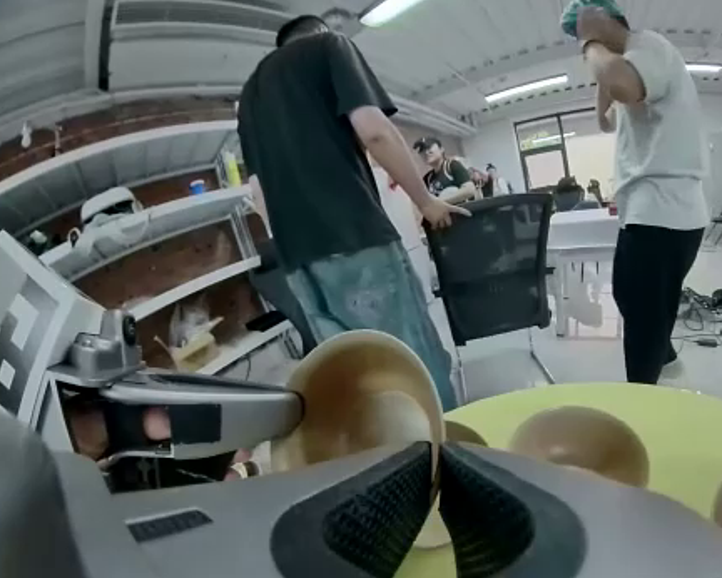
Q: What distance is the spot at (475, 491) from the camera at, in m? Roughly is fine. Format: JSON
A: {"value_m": 0.06}
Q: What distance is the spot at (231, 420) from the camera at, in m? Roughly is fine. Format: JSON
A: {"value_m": 0.12}
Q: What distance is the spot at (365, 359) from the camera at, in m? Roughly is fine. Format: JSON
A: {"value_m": 0.15}
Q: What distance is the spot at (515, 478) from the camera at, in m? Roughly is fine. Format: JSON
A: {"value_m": 0.05}
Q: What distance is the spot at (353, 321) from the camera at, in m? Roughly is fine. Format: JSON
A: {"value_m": 0.71}
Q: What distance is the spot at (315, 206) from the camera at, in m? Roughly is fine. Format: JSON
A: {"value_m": 0.66}
